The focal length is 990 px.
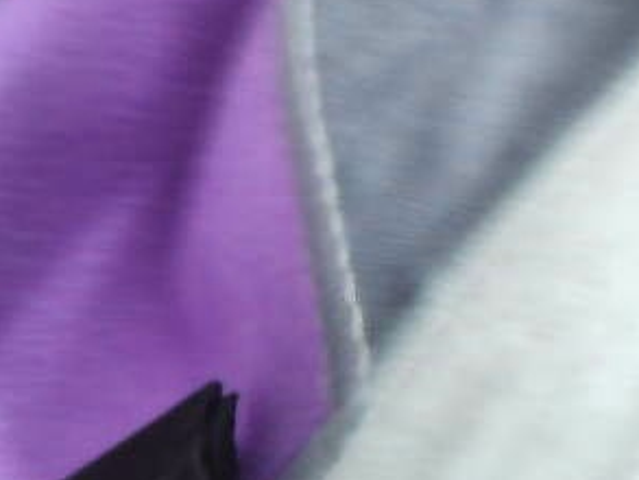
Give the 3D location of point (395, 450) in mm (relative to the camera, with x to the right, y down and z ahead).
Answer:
(18, 49, 232)

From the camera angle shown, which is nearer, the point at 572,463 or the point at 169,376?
the point at 169,376

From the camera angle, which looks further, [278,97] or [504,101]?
[504,101]

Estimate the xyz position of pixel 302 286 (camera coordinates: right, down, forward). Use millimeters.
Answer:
(-3, 8, 171)

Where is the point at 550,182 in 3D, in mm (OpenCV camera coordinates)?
(63, -16, 266)

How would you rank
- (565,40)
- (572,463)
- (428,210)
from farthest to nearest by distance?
1. (572,463)
2. (565,40)
3. (428,210)

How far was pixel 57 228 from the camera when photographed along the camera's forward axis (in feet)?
0.53

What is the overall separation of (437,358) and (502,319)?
2.6 cm

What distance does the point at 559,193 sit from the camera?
269 millimetres

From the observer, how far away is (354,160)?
209 mm

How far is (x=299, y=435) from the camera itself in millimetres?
165

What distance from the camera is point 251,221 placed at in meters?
0.17

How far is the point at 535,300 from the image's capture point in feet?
0.87

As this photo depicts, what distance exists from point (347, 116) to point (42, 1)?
2.68 inches

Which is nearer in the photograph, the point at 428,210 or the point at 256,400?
the point at 256,400

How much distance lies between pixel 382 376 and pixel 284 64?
8.3 cm

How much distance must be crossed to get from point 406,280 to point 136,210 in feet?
0.25

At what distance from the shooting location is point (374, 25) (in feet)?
0.68

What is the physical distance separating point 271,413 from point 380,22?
0.09m

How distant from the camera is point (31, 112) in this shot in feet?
0.52

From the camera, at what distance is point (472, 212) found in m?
0.24

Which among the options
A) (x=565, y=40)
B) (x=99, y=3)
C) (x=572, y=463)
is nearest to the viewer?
(x=99, y=3)

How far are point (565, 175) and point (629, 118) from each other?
0.125 feet
